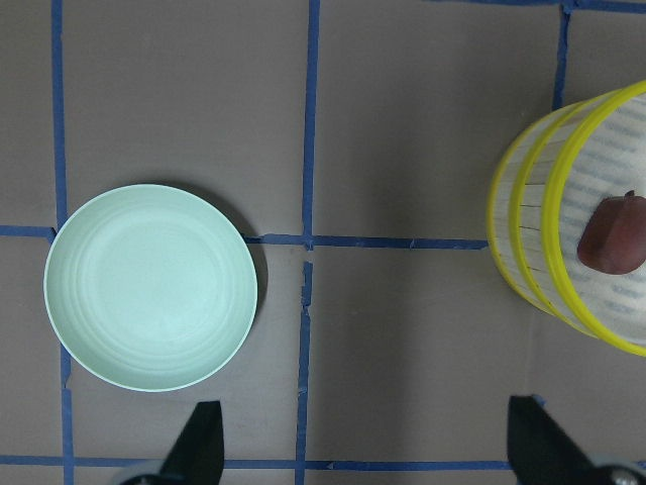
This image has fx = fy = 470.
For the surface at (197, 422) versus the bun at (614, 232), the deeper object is the bun at (614, 232).
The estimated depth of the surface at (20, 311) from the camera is 19 in.
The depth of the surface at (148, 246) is 19 in.
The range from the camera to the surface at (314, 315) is 19 in.
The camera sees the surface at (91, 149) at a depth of 18 in.
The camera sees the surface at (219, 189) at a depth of 19 in.
